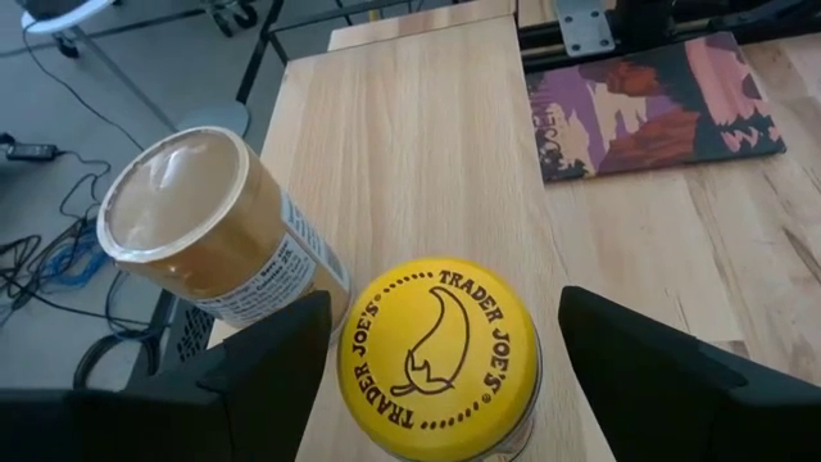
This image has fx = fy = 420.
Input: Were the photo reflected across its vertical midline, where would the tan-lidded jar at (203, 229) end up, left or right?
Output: Right
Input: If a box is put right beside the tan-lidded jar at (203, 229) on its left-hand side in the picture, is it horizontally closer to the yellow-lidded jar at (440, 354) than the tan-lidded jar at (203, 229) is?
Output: No
